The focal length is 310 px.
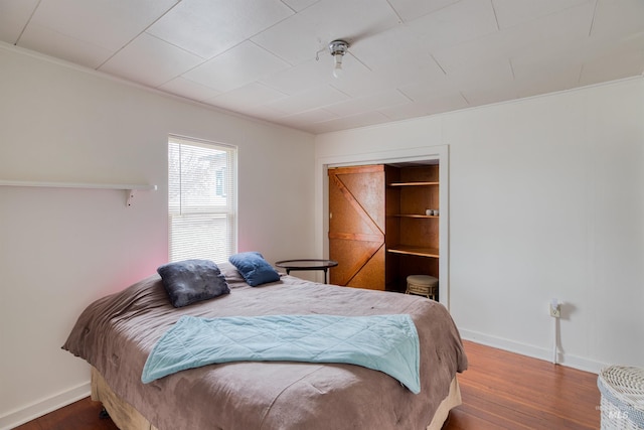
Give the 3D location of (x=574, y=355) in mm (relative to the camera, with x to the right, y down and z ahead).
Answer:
(2239, 1251, 2752)

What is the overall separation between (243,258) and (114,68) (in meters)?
1.87

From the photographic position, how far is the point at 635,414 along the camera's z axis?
142 centimetres

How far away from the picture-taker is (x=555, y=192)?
2830mm

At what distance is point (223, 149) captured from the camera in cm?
339

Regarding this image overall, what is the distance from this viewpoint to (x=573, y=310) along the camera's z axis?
2766mm

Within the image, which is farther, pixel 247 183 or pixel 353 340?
pixel 247 183

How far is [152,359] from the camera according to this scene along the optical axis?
5.20ft

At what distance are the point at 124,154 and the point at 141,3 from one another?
4.48ft

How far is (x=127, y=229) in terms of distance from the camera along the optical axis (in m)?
2.58

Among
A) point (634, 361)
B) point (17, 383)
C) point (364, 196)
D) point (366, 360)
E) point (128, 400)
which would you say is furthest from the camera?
point (364, 196)

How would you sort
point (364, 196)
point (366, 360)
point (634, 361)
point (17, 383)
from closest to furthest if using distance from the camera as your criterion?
point (366, 360) < point (17, 383) < point (634, 361) < point (364, 196)

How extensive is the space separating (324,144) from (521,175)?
8.08ft

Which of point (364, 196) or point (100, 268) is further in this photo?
point (364, 196)

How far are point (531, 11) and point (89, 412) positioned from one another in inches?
146

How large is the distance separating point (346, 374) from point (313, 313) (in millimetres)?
777

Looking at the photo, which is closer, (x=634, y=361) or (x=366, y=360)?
(x=366, y=360)

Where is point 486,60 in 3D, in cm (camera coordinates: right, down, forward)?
(116, -109, 218)

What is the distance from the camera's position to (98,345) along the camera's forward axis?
2023 millimetres

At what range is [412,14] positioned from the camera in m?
1.66

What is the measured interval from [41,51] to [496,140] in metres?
3.82

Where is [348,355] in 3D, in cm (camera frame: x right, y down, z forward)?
(12, 64, 142)

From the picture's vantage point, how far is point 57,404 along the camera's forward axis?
222 cm
